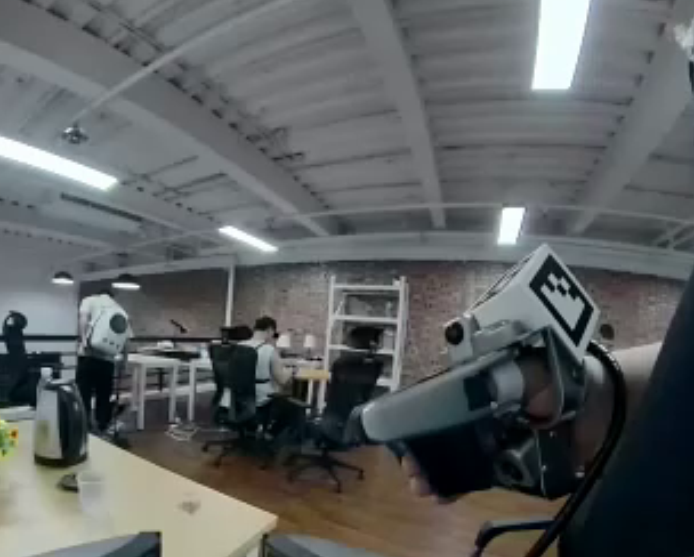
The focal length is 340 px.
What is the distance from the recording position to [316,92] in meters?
2.751

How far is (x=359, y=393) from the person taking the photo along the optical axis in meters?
2.490

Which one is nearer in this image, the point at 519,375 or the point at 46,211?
the point at 519,375

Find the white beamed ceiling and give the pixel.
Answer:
(156, 3)

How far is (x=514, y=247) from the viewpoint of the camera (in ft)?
16.565

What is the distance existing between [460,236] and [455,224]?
199 mm

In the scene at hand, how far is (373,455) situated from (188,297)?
149.75 inches

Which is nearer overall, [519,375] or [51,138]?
[519,375]

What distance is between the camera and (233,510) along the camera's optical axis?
0.586 meters

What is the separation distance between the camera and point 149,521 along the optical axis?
45.8 cm

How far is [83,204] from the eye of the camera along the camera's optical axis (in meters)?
3.652

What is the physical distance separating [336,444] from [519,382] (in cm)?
259.7

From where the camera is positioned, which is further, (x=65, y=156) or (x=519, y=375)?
(x=65, y=156)

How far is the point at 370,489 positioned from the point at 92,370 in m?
2.555

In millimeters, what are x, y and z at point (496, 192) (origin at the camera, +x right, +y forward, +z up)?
(1752, 4336, 1017)

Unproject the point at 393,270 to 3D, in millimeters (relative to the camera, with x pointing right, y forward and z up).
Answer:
(676, 5396, 119)

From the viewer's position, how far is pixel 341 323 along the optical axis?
207.46 inches

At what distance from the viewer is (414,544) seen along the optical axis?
5.802 ft
